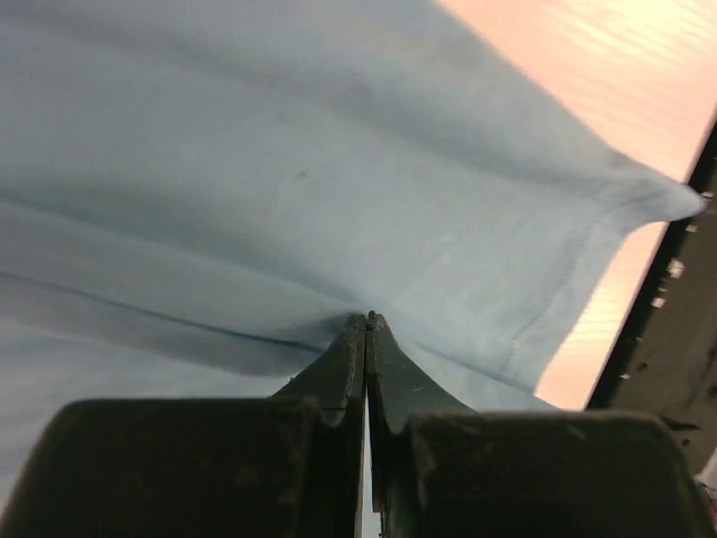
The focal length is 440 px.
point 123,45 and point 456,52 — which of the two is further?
point 456,52

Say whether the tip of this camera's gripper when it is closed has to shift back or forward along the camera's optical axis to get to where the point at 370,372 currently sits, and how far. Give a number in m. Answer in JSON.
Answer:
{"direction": "back", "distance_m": 0.055}

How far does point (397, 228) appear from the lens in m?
0.156

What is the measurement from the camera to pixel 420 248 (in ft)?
0.531

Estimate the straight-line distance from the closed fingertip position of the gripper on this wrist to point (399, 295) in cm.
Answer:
2.3

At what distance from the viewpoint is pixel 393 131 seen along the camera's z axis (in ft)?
0.470

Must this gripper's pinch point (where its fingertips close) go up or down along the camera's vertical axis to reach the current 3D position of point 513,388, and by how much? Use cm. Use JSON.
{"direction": "down", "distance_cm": 3.7}

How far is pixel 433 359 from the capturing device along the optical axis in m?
0.183

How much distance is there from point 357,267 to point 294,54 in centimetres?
7.0

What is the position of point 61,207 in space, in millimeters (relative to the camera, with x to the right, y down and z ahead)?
(-84, -17, 120)

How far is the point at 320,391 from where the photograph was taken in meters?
0.083

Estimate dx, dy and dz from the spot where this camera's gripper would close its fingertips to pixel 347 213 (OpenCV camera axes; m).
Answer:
(-0.006, -0.038, -0.001)

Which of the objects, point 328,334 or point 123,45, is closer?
point 123,45

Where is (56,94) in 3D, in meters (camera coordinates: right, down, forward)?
(-0.078, -0.044, 0.109)

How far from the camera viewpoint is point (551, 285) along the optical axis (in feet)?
0.621

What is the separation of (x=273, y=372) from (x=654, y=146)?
0.593 feet

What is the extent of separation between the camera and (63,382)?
0.137m

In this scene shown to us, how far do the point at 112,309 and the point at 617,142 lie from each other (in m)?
0.195

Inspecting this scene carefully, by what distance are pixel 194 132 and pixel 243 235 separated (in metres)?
0.033

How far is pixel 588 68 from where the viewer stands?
157mm

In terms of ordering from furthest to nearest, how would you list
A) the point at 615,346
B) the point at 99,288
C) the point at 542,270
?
the point at 615,346 → the point at 542,270 → the point at 99,288

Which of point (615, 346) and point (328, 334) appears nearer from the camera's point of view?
point (328, 334)

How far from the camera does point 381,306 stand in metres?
0.165

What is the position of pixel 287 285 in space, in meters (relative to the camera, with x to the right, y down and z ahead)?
(-0.026, 0.005, 0.148)

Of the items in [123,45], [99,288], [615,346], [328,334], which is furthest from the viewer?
[615,346]

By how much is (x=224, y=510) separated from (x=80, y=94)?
4.72 inches

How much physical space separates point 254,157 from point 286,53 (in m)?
0.031
